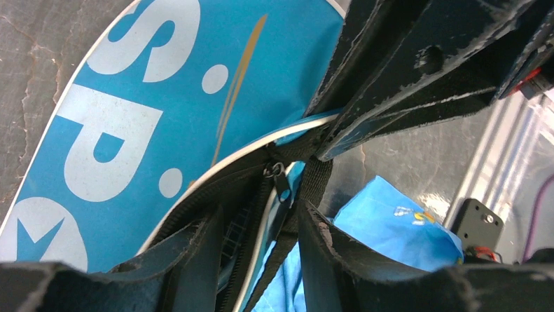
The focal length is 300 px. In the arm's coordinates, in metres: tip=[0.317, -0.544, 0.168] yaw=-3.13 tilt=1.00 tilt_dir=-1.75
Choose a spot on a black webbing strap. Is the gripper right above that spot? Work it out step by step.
Black webbing strap: pixel (317, 168)
Spot straight below the gripper: (260, 207)
Error right in the picture ~ 0.030 m
Error up in the picture ~ 0.019 m
Picture right, in the arm's axes = (cos(yaw), sin(yaw)) = (cos(-3.13), sin(-3.13)) = (-1.000, -0.012)
Picture up, in the arm's axes = (-sin(yaw), cos(yaw)) = (0.012, -1.000)
Move = error right * picture right + error up * picture up = 0.030 * (-1.000, -0.012) + 0.019 * (0.012, -1.000) = (-0.030, -0.019) m
Goal = tip + move = (0.317, -0.544) + (-0.030, -0.019) = (0.287, -0.563) m
Length of the move = sqrt((-0.030)**2 + (-0.019)**2) = 0.036 m
Lined up (within 0.02 m)? 0.036 >= 0.02, so no
